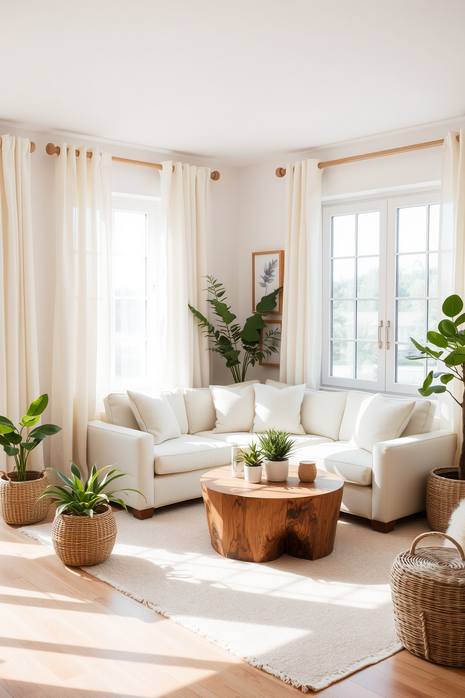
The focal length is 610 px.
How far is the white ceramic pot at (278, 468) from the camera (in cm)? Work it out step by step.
Endpoints: (264, 469), (288, 469)
Real span ~ 14.3 cm
Apparent span = 288 - 264 = 24 px
Distance = focal length * real span / apparent span = 610 * 14.3 / 24 = 363.5 cm
